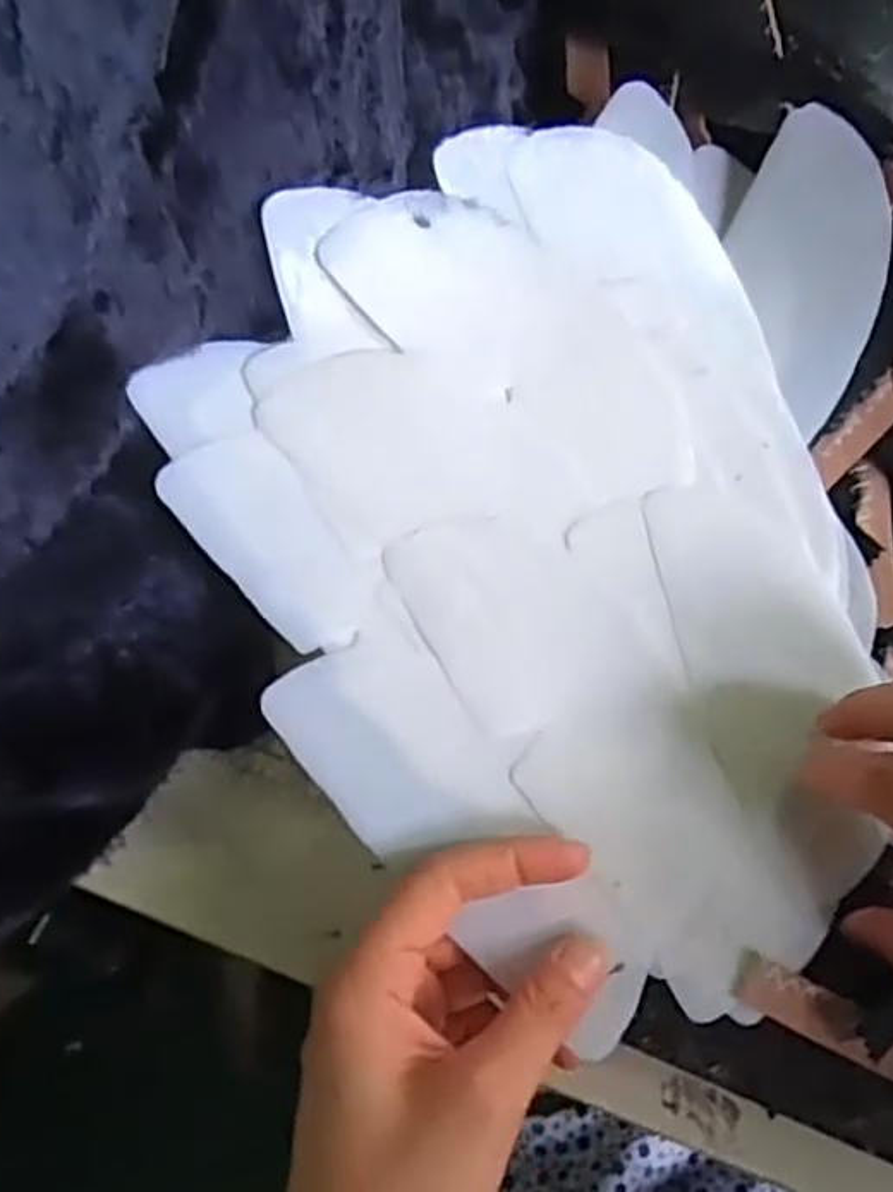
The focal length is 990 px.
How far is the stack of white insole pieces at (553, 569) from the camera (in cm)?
34.1
